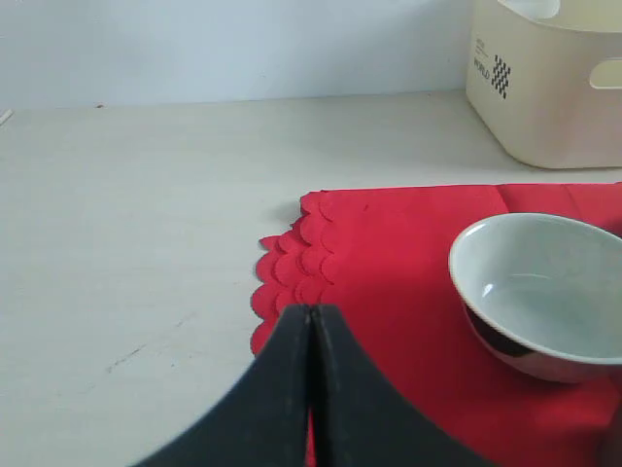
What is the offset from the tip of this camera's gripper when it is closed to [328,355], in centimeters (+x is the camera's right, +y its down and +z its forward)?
(0.2, -0.5, -2.9)

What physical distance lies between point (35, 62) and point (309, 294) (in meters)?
0.52

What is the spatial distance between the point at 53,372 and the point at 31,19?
0.47 m

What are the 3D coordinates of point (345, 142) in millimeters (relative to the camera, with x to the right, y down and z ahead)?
(43, -81, 560)

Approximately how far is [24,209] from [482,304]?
420mm

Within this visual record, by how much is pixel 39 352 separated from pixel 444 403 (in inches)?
10.33

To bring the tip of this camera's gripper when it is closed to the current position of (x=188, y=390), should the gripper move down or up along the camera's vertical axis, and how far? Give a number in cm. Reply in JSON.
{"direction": "down", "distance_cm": 7.8}

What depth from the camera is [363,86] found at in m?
0.67

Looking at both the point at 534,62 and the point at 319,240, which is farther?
the point at 534,62

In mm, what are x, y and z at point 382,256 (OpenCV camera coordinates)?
(58, 35, 376)

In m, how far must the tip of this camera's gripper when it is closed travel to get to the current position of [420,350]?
0.20

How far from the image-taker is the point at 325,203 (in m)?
0.44

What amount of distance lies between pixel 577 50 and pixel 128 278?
0.42m

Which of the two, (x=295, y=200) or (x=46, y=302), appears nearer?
(x=46, y=302)

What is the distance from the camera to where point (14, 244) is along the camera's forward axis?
42.0cm

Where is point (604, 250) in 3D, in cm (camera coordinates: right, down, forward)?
(17.9, 2.3, 29.3)

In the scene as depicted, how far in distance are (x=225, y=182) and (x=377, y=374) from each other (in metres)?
0.42

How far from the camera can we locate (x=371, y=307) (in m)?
0.33

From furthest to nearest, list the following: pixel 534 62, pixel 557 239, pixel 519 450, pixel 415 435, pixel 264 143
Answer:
1. pixel 264 143
2. pixel 534 62
3. pixel 557 239
4. pixel 519 450
5. pixel 415 435

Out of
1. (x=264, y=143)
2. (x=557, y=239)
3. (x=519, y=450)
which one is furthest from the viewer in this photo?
(x=264, y=143)

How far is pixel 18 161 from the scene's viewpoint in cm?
54.4

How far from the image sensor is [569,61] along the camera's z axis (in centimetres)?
41.8

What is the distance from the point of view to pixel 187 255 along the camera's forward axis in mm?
399

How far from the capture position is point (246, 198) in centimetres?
46.7

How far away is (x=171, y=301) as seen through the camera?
0.36 meters

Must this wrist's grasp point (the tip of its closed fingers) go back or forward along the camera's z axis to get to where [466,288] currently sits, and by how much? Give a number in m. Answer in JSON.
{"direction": "forward", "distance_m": 0.184}

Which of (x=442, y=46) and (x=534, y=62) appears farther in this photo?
(x=442, y=46)
